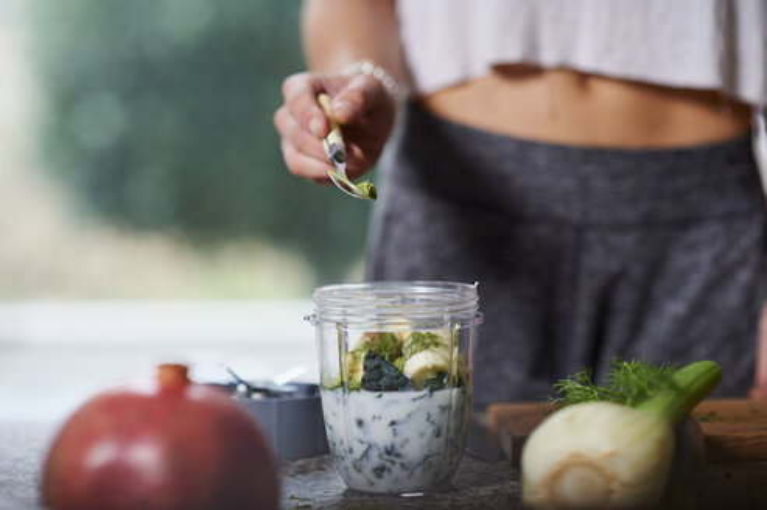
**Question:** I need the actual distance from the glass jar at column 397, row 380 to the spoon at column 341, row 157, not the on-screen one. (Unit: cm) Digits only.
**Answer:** 19.0

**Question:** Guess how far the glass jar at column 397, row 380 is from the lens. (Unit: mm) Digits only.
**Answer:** 914

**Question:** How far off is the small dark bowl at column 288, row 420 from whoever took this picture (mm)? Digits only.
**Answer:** 995

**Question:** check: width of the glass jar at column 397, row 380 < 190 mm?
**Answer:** Yes

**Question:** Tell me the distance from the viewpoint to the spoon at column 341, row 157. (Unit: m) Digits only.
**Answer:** 1.025

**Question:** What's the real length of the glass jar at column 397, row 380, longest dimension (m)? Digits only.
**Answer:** 0.137

